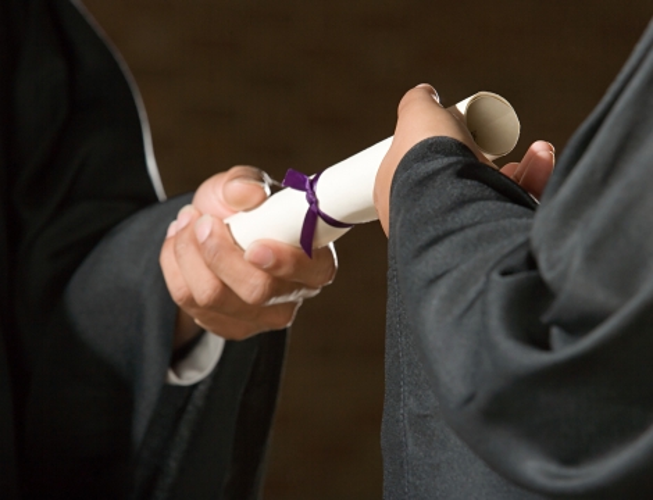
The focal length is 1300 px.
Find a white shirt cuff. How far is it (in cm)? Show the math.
Pixel: (197, 361)
Opposite edges: (170, 384), (221, 338)
Size in the image = √((221 − 170)² + (384 − 338)²) = 69 px
Physical size ≈ 6.1 cm
Depth = focal length × physical size ÷ size in the image = 1300 × 6.1 ÷ 69 = 114.9 cm
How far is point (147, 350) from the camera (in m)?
1.13
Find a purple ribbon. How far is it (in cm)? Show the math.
Pixel: (313, 207)
Opposite edges: (299, 172), (311, 257)
Size in the image = √((311 − 299)² + (257 − 172)²) = 86 px
Physical size ≈ 6.3 cm
Depth = focal length × physical size ÷ size in the image = 1300 × 6.3 ÷ 86 = 95.2 cm
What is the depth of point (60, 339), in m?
1.16
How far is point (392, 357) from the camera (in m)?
0.82
